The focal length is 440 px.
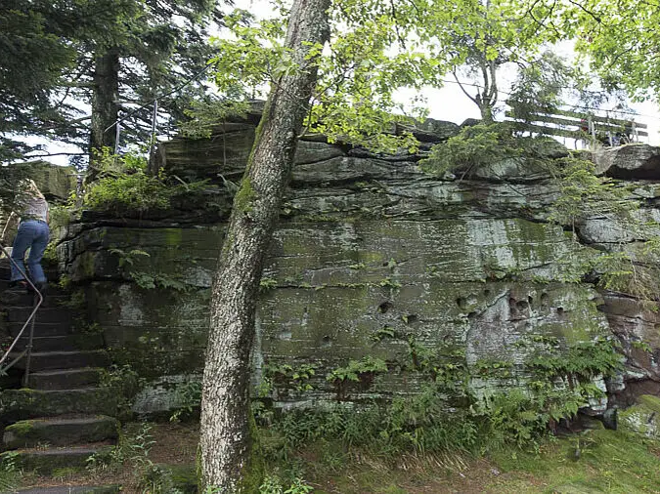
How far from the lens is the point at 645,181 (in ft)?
29.1

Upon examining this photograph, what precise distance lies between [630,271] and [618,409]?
2.48m

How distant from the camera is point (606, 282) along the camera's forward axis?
25.6ft

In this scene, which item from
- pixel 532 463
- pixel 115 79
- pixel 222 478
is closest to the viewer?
pixel 222 478

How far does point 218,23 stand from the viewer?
12272mm

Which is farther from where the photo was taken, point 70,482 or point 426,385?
point 426,385

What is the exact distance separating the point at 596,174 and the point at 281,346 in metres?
7.47

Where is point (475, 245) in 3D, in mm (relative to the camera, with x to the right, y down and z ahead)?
(2626, -25, 7636)

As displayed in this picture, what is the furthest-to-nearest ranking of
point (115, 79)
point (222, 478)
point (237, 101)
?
point (115, 79) > point (237, 101) > point (222, 478)

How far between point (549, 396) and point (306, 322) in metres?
4.15

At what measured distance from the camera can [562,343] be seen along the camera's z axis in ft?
23.8

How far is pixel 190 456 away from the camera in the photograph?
18.2ft

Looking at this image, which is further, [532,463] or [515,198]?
[515,198]

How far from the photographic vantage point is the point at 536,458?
20.2 feet

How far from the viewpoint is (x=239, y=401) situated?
441cm

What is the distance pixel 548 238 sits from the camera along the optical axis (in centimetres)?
788

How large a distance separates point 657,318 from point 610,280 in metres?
1.42

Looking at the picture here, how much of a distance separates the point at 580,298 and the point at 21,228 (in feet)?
30.7

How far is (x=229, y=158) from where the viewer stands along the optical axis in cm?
777

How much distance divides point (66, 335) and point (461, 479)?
19.5 ft

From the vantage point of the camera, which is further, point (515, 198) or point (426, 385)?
point (515, 198)

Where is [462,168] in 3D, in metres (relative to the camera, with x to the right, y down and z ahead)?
(2.56, -1.52, 8.23)

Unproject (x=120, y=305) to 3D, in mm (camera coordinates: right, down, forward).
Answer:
(-3109, 874, 6897)
